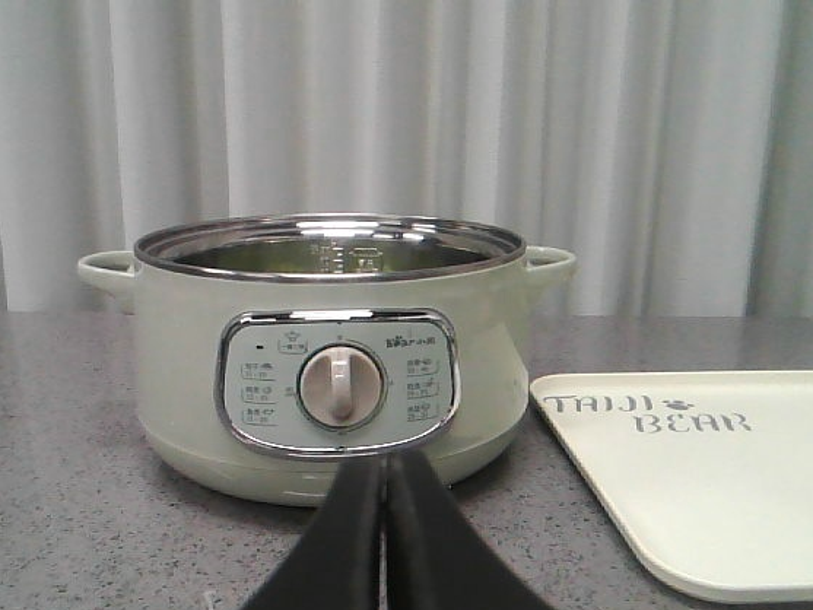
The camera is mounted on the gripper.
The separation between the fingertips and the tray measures 37 centimeters.
